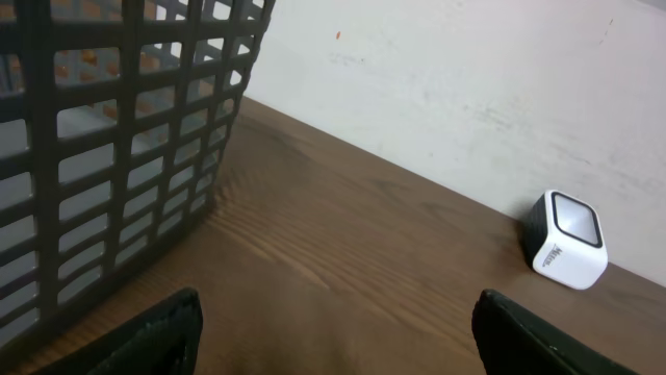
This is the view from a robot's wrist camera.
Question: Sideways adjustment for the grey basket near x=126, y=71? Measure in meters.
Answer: left 0.086 m

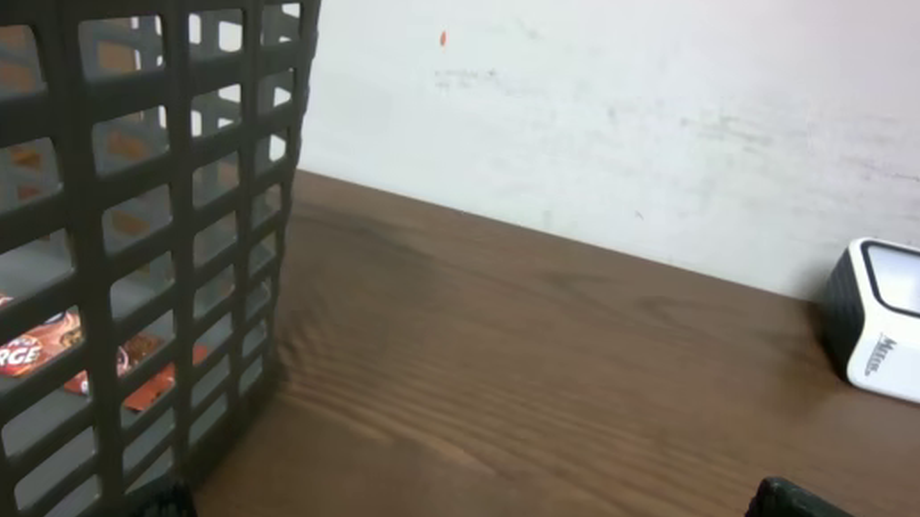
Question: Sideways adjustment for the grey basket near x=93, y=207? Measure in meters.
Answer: left 0.093 m

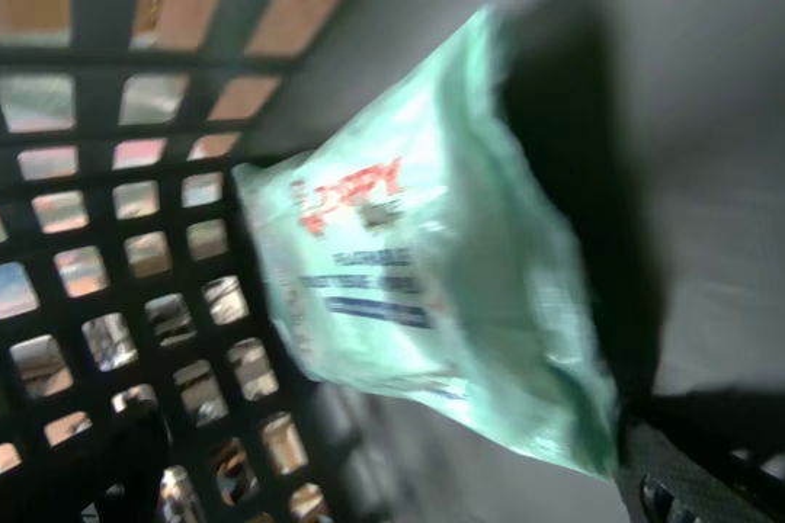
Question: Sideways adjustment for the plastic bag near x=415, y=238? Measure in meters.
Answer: right 0.006 m

